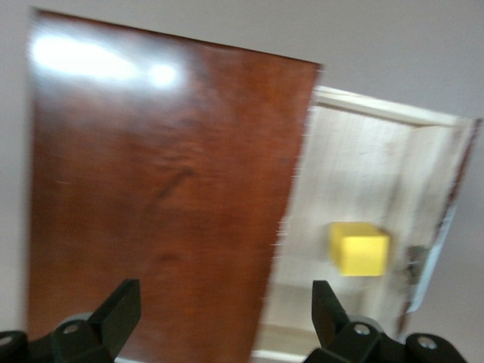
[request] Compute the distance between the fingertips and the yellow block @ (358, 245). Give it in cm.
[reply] 21.9 cm
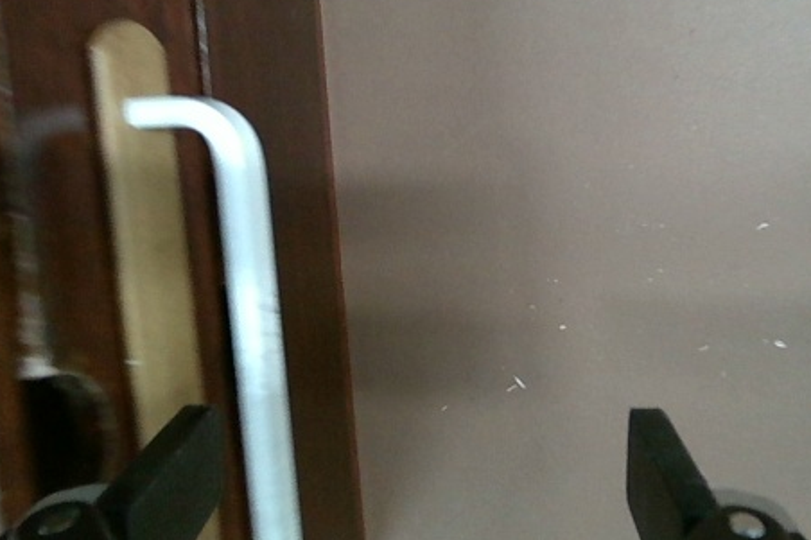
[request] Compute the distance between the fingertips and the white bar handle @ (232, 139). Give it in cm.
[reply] 9.0 cm
